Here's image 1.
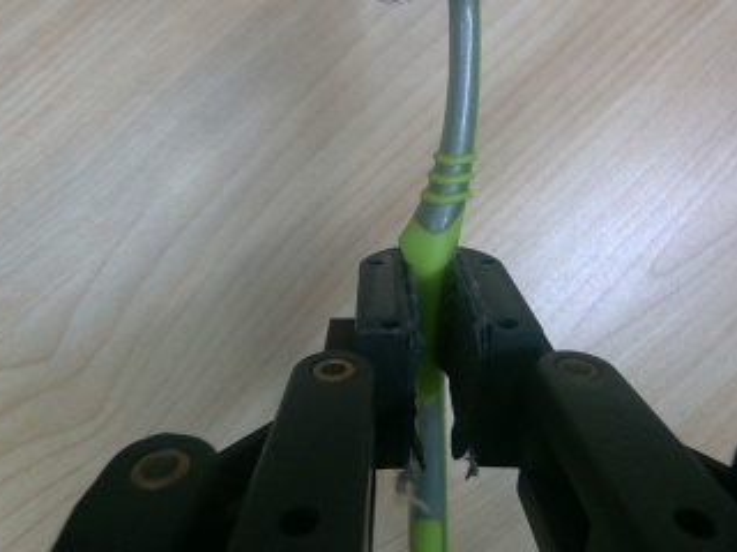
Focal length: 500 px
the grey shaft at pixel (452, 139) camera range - 9.2 centimetres
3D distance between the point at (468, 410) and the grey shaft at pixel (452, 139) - 4.8 centimetres
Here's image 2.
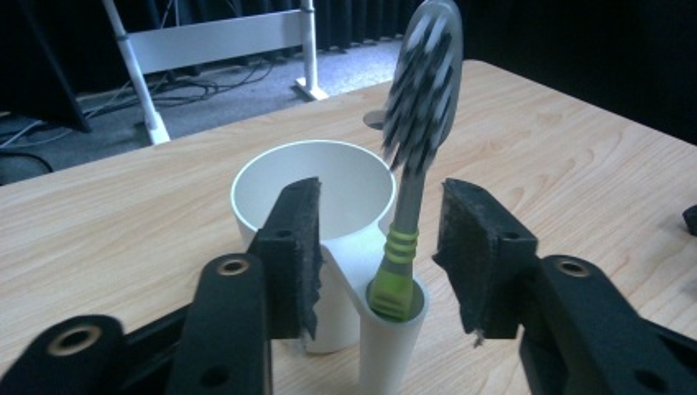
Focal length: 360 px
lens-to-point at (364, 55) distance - 230.3 centimetres
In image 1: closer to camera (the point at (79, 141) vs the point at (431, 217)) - the point at (431, 217)
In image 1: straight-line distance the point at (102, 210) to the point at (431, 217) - 12.2 centimetres
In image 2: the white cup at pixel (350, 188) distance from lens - 19.9 centimetres
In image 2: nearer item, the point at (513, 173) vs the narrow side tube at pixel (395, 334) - the narrow side tube at pixel (395, 334)
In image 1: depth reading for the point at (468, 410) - 8.2 centimetres
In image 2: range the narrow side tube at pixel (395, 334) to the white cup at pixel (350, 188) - 9.3 centimetres
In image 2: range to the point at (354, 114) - 41.8 centimetres
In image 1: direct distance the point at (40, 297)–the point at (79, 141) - 5.3 centimetres
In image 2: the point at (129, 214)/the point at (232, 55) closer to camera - the point at (129, 214)
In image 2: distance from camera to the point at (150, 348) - 6.3 centimetres
